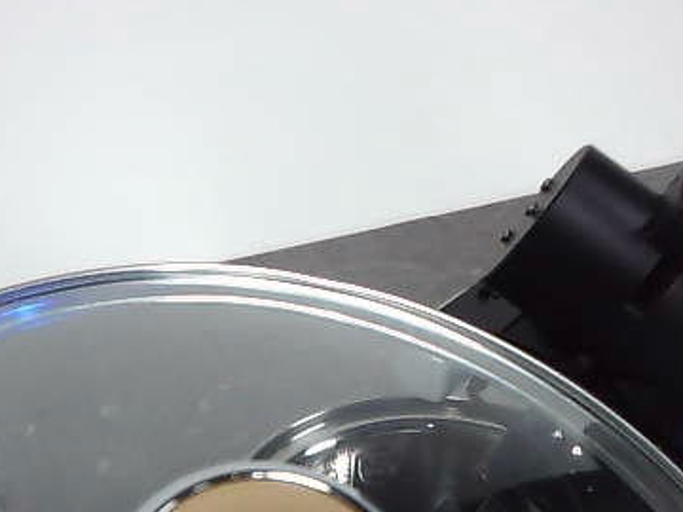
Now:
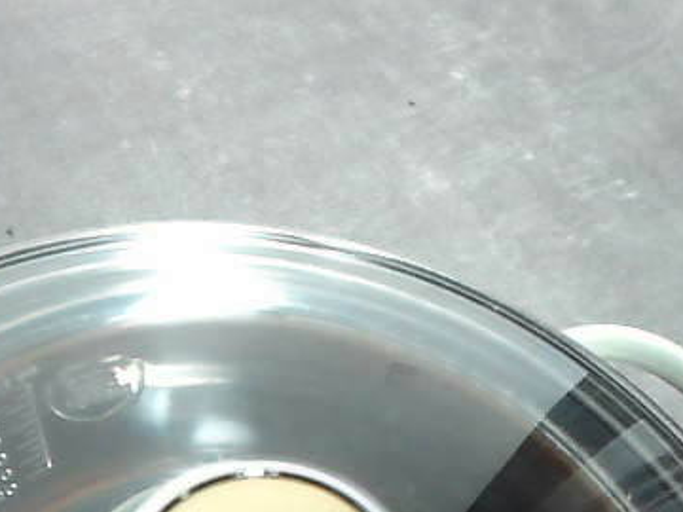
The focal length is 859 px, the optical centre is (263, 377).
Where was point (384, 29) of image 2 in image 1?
hidden
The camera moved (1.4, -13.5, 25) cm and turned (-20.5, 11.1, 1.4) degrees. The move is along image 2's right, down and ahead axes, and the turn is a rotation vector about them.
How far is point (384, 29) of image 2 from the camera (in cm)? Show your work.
Match in image 1: hidden, so can't triangulate
Depth by eye ≈ 49.4 cm
